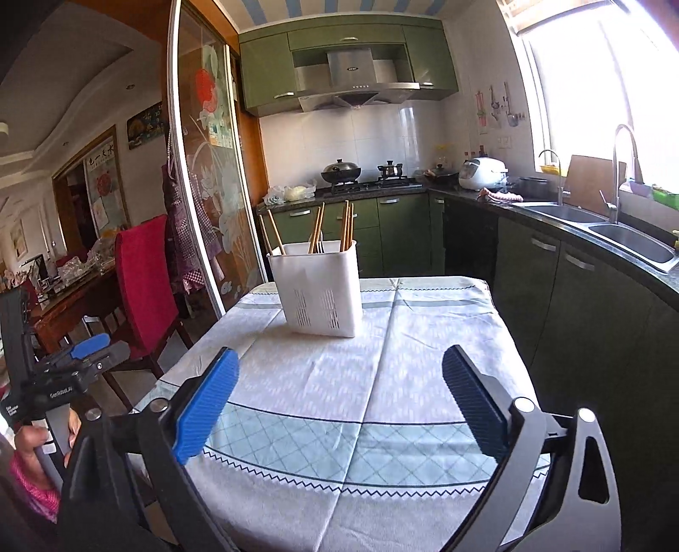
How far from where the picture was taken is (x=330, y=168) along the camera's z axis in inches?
75.72

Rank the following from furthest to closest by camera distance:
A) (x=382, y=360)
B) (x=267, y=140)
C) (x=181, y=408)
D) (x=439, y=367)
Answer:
(x=267, y=140)
(x=382, y=360)
(x=439, y=367)
(x=181, y=408)

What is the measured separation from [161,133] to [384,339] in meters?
2.911

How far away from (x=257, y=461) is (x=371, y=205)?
70.73 inches

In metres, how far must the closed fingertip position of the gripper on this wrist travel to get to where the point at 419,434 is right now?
0.211

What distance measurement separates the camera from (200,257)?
1.004 metres

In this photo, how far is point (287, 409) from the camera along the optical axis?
0.321m

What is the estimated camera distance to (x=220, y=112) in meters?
1.242

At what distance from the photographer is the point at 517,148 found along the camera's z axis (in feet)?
4.177

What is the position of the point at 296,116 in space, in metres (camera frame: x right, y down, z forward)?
(-0.374, -1.488, 2.023)

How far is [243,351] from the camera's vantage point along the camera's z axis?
0.454 m

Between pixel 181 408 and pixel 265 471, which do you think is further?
pixel 265 471

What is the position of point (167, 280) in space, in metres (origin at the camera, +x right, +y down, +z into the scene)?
(-0.923, 0.000, 1.209)

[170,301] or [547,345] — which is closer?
[547,345]

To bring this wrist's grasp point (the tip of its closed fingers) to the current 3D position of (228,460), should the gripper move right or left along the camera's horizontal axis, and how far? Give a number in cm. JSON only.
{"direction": "left", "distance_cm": 13.4}

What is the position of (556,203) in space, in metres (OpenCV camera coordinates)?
(1.104, -0.387, 0.929)

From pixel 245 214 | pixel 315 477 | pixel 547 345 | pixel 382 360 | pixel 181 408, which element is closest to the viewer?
pixel 181 408

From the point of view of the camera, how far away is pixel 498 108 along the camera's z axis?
129.9 centimetres

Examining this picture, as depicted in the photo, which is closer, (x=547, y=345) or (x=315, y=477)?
(x=315, y=477)

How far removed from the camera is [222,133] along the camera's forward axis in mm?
1303

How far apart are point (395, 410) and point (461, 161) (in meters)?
2.249

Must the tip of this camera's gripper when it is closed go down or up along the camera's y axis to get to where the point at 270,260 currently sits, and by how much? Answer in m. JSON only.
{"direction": "up", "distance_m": 0.070}

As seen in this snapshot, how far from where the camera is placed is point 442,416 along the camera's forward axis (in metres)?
0.269

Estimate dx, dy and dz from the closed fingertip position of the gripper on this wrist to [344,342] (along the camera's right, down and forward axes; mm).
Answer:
(11, 70, 314)

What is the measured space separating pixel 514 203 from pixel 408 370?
3.503 ft

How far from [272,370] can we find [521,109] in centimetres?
191.8

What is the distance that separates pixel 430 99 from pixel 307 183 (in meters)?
1.464
